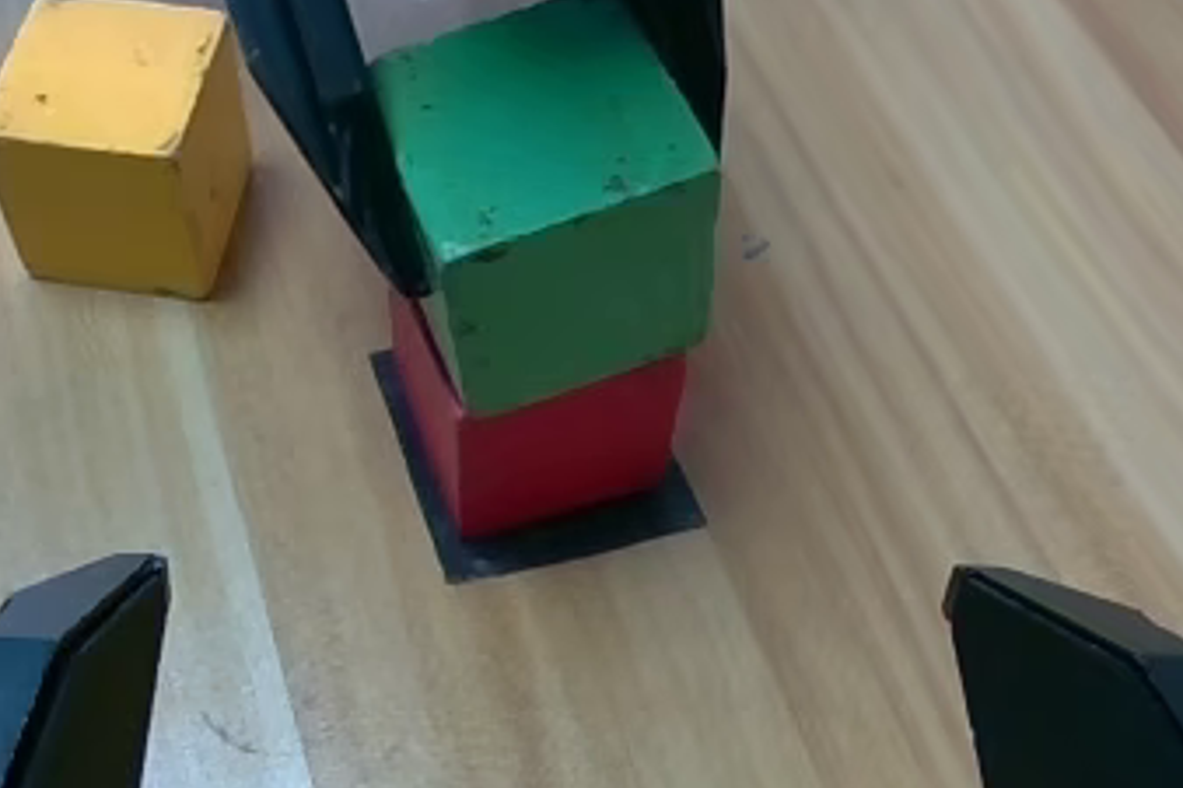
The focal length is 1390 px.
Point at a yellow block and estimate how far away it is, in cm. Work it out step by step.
Pixel: (117, 148)
Edges: (98, 286), (132, 1)
Size in pixels = √((132 - 98)² + (286 - 1)²) = 287 px
Actual size ≈ 5.4 cm
Depth = focal length × actual size / size in pixels = 1390 × 5.4 / 287 = 26.2 cm
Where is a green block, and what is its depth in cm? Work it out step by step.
Pixel: (558, 166)
Edges: (499, 17), (618, 373)
Size in pixels = √((618 - 499)² + (373 - 17)²) = 375 px
Actual size ≈ 5.4 cm
Depth = focal length × actual size / size in pixels = 1390 × 5.4 / 375 = 20.0 cm
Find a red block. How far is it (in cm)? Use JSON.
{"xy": [589, 446], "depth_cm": 23.4}
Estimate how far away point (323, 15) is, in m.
0.18
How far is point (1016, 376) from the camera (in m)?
0.27
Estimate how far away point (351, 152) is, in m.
0.19
